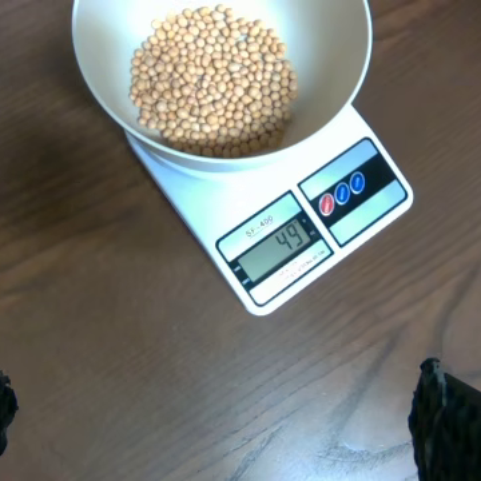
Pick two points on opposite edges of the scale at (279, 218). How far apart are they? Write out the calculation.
Actual size ~ 15.2 cm
Opposite edges: (191, 229), (356, 111)
Apparent size = sqrt((356 - 191)**2 + (229 - 111)**2) = 203 px
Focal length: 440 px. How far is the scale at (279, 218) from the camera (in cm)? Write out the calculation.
Distance = focal length * actual size / apparent size = 440 * 15.2 / 203 = 32.9 cm
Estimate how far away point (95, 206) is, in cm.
31.9
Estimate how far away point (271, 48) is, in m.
0.305
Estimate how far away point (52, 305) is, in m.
0.304
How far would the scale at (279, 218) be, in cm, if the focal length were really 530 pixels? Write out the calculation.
Distance = focal length * actual size / apparent size = 530 * 15.2 / 203 = 39.7 cm
